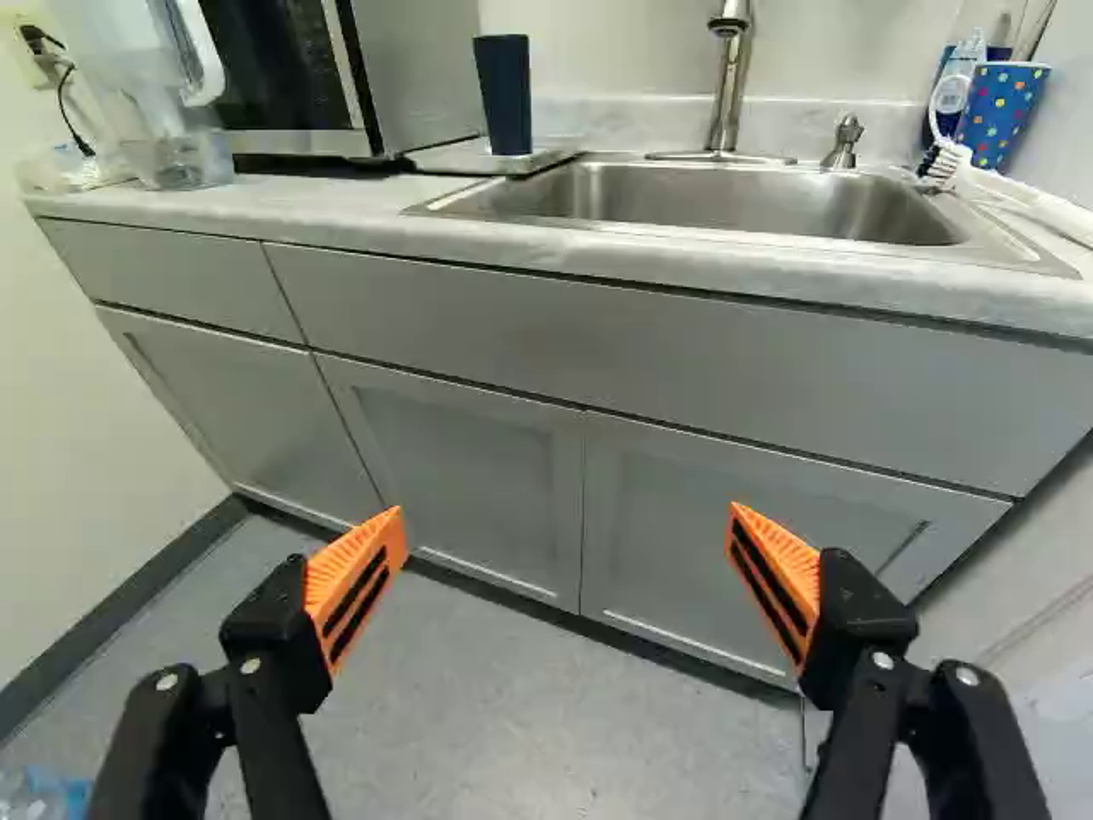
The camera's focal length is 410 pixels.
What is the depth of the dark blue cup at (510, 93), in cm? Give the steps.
Real span ≈ 7.6 cm
Endpoints: (482, 95), (530, 93)
Apparent span = √((530 − 482)² + (95 − 93)²) = 48 px
Distance = focal length × real span ÷ apparent span = 410 × 7.6 ÷ 48 = 64.9 cm
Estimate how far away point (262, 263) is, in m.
0.55
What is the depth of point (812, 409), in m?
0.41
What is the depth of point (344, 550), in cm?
14.4
